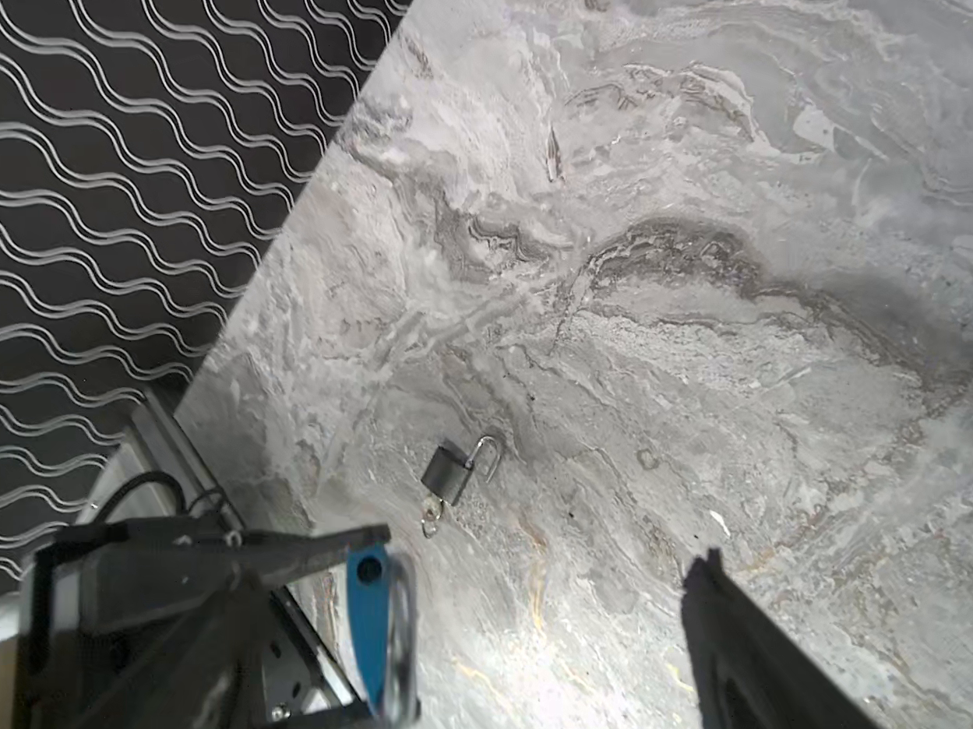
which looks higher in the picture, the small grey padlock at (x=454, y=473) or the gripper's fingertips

The small grey padlock at (x=454, y=473).

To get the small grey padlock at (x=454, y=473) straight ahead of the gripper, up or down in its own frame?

Down.

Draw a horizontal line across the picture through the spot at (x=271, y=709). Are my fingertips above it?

Yes.

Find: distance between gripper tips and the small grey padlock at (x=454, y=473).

11.9 inches.

